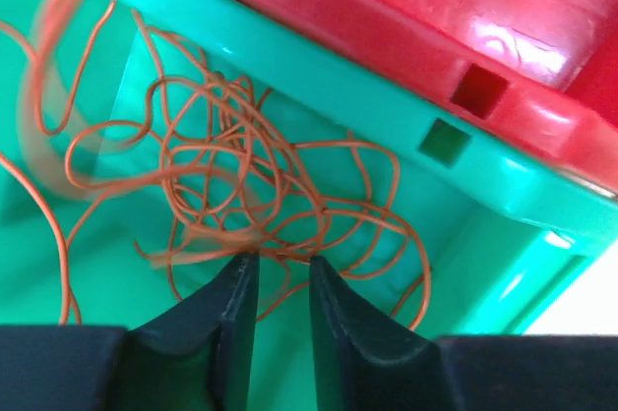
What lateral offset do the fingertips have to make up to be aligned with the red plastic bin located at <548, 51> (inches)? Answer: 3.1 inches right
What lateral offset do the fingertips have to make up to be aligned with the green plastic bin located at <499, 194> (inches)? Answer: 1.5 inches right
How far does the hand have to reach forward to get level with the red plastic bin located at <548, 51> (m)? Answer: 0.037 metres
